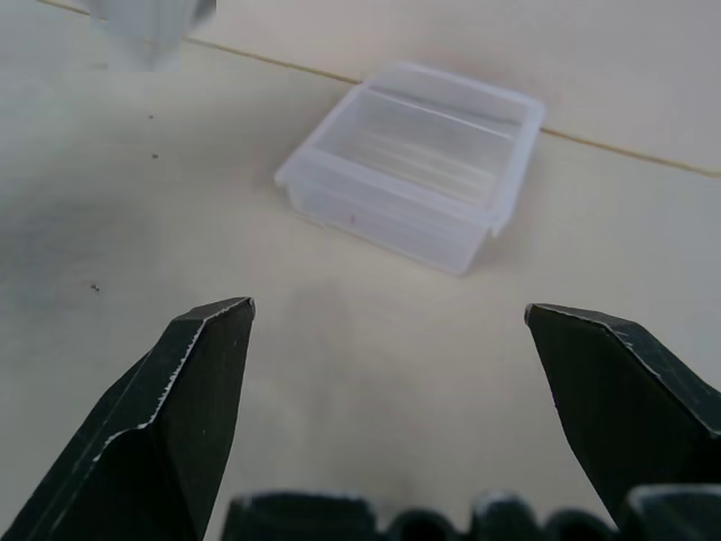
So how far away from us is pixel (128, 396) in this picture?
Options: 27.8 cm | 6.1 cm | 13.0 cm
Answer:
6.1 cm
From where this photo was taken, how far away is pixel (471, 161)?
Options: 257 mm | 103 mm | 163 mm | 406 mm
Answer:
257 mm
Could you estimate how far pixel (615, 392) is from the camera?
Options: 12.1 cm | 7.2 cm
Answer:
7.2 cm
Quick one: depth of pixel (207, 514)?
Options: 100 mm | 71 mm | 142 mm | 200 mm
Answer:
71 mm
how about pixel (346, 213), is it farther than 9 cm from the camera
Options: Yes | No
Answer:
Yes
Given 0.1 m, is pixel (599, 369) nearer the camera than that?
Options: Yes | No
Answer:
Yes
